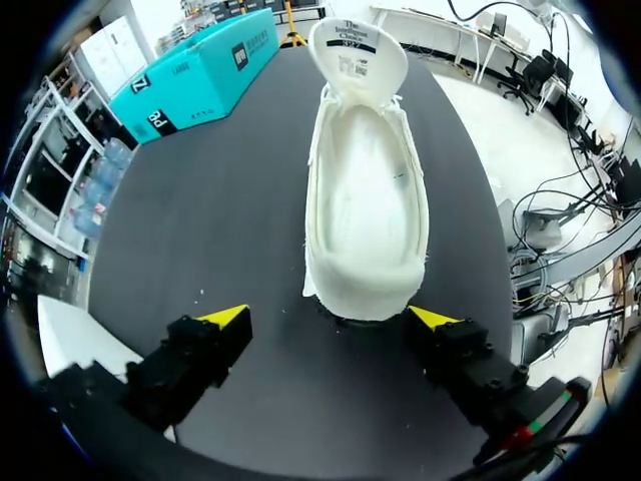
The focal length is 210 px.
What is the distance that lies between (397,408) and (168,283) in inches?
11.30

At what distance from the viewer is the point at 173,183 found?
260 mm

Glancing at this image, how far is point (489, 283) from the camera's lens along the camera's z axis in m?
0.17

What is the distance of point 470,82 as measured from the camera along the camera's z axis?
5.348 feet

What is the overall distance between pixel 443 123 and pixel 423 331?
12.60 inches

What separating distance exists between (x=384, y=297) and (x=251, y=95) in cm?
42.0

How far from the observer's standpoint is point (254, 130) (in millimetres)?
280

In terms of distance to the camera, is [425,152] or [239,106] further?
[239,106]

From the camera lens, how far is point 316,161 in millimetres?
134

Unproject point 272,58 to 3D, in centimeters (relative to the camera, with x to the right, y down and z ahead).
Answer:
(-14.2, -47.8, 40.7)

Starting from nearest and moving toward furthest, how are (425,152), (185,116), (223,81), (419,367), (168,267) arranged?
(419,367), (168,267), (425,152), (223,81), (185,116)

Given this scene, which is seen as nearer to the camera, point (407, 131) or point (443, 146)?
point (407, 131)

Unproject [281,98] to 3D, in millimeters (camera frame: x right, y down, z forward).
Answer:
(-77, -240, 309)

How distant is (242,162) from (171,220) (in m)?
0.13

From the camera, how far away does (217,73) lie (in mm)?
238

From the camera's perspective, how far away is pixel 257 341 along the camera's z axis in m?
0.17

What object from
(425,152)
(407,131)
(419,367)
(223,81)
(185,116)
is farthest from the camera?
(185,116)

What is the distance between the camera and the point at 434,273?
0.607ft

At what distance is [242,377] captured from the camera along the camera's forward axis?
162 mm

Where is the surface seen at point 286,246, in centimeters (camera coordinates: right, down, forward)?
(-3.8, 1.0, 20.7)

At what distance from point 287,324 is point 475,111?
2.30m

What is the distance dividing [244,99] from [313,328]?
1.321ft

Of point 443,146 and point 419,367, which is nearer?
point 419,367
